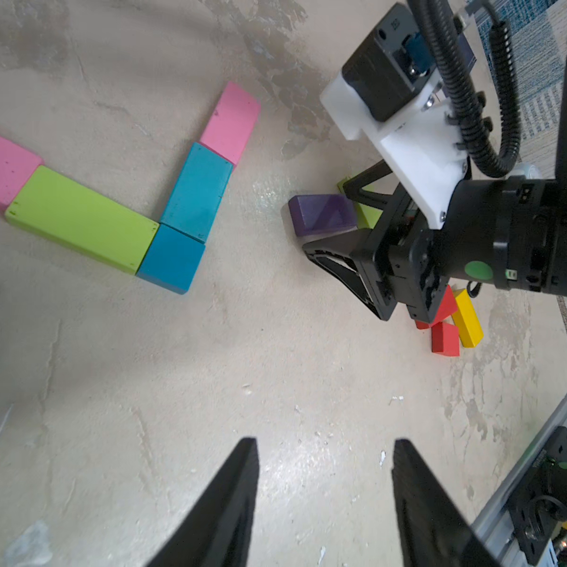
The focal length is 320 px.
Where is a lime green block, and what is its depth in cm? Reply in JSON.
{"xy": [58, 209], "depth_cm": 16.0}
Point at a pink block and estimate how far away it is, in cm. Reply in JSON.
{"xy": [226, 136], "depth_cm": 22.7}
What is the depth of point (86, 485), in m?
0.155
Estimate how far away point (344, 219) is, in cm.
28.8
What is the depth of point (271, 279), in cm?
23.6
